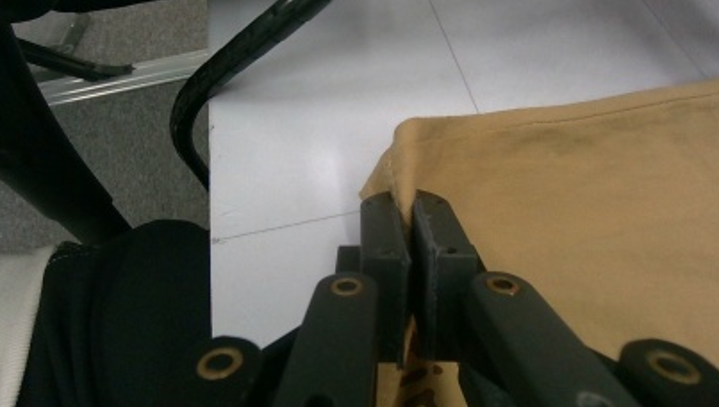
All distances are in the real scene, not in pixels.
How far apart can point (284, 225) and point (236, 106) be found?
0.060 metres

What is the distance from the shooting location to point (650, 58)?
159mm

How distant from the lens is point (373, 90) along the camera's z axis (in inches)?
6.35

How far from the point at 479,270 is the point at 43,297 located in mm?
236

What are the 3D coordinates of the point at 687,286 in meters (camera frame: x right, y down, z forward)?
(0.088, 0.022, 0.102)

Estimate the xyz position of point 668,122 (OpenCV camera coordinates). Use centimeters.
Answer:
(11.7, -3.1, 14.4)

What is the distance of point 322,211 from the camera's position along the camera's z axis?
13.9 centimetres

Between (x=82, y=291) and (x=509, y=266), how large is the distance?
21.9 centimetres

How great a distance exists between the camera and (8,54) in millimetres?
207

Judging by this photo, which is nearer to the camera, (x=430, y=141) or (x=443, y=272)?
(x=443, y=272)

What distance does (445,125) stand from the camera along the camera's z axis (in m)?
0.137

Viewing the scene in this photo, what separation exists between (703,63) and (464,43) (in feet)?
0.317

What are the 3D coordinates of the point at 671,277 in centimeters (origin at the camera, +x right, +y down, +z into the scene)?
(8.6, 2.0, 10.5)

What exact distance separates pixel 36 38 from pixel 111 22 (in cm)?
19.5

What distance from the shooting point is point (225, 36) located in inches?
7.10

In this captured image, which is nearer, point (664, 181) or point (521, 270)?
point (521, 270)

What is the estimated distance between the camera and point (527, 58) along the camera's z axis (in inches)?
6.44

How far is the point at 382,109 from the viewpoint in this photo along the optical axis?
15.7cm

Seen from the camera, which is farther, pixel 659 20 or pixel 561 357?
pixel 659 20

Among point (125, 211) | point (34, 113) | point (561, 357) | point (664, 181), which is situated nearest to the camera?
point (561, 357)

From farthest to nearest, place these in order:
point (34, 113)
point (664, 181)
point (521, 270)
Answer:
1. point (34, 113)
2. point (664, 181)
3. point (521, 270)

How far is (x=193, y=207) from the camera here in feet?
2.867

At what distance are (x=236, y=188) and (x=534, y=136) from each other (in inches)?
4.37
